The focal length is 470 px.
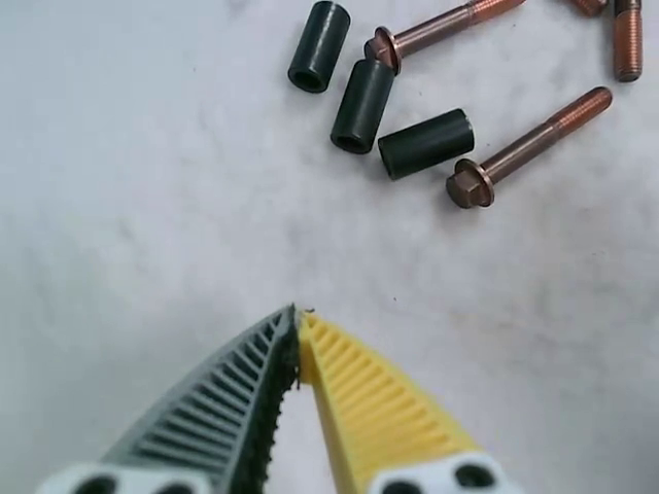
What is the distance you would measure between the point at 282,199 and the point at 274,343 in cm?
7.8

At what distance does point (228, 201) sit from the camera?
0.18 meters

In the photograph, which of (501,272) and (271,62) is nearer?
(501,272)

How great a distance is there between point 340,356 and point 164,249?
0.10m

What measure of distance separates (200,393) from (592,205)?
14.9 cm

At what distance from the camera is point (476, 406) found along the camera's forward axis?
0.520 ft

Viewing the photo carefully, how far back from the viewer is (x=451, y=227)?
0.17 metres

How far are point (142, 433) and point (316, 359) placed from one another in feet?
0.14

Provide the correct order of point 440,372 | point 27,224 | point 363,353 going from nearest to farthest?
point 363,353 → point 440,372 → point 27,224

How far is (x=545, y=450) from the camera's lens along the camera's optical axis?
15.4 cm

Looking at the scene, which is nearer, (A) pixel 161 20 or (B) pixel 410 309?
(B) pixel 410 309

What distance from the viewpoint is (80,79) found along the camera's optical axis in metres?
0.20

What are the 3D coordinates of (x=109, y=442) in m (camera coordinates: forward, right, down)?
(0.169, -0.076, 0.073)

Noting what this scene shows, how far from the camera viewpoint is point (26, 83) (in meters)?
0.20

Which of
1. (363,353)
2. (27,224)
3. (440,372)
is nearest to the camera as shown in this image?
(363,353)

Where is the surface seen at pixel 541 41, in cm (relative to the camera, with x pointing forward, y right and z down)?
(18.3, 8.6, -7.8)

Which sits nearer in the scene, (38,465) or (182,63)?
(38,465)

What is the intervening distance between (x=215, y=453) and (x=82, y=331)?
120 mm

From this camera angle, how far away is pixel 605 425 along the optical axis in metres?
0.15

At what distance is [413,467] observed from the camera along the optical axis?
3.16 inches

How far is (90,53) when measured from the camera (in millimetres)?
203

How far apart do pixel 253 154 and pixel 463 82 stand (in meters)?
0.09

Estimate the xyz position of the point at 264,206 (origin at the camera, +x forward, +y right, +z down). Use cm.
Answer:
(18.1, -2.2, -1.3)
